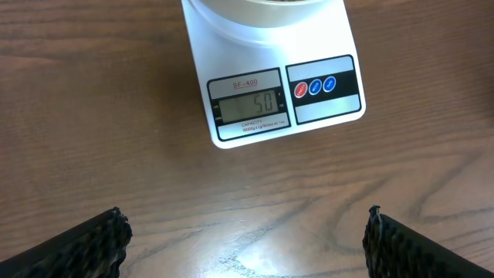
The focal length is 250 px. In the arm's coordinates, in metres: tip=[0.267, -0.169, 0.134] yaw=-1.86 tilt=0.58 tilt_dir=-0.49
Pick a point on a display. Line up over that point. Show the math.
Display: pixel (256, 104)
Spot straight below the gripper: (227, 192)
Offset right in the picture ≈ 0.022 m
Offset up in the picture ≈ 0.080 m
Picture right, in the arm's axes = (cos(yaw), sin(yaw)) = (cos(-1.86), sin(-1.86)) = (-0.285, -0.958)
Picture up, in the arm's axes = (-sin(yaw), cos(yaw)) = (0.958, -0.285)
Move = offset right × picture right + offset up × picture up = 0.022 × (-0.285, -0.958) + 0.080 × (0.958, -0.285) = (0.070, -0.044) m
New position = tip + move = (0.267, -0.169) + (0.070, -0.044) = (0.337, -0.213) m
Length of the move = √(0.070² + (-0.044)²) = 0.083 m
Lined up before the move (within 0.02 m)? 0.083 ≥ 0.02, so no
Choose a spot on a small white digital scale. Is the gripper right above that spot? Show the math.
Small white digital scale: pixel (279, 73)
Spot straight below the gripper: (227, 192)
Offset right in the picture ≈ 0.042 m
Offset up in the picture ≈ 0.107 m
Picture right, in the arm's axes = (cos(yaw), sin(yaw)) = (cos(-1.86), sin(-1.86)) = (-0.285, -0.958)
Picture up, in the arm's axes = (-sin(yaw), cos(yaw)) = (0.958, -0.285)
Move = offset right × picture right + offset up × picture up = 0.042 × (-0.285, -0.958) + 0.107 × (0.958, -0.285) = (0.091, -0.071) m
New position = tip + move = (0.267, -0.169) + (0.091, -0.071) = (0.358, -0.240) m
Length of the move = √(0.091² + (-0.071)²) = 0.115 m
Lined up (within 0.02 m)? 0.115 ≥ 0.02, so no
